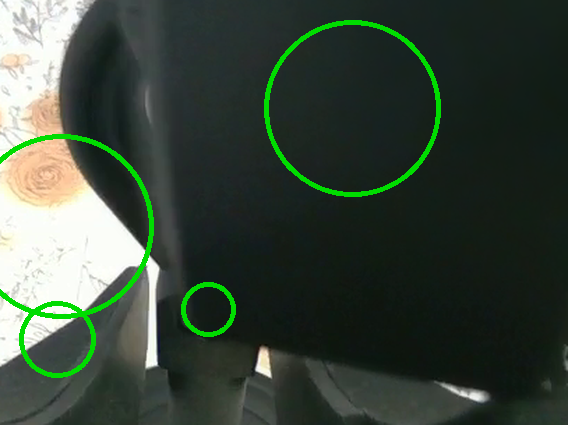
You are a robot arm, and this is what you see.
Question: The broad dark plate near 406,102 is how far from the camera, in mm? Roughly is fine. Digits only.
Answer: 49

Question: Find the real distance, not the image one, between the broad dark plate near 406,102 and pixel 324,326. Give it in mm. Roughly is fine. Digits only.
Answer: 26

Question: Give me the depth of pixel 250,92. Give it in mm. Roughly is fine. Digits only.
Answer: 52

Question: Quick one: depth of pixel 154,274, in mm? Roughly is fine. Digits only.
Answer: 266

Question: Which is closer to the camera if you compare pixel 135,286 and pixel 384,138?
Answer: pixel 384,138

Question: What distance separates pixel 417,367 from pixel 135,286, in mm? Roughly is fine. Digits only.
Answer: 77

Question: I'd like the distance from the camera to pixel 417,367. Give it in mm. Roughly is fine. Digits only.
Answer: 63

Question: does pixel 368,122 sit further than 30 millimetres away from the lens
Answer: Yes.

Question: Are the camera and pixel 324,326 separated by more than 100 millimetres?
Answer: No.

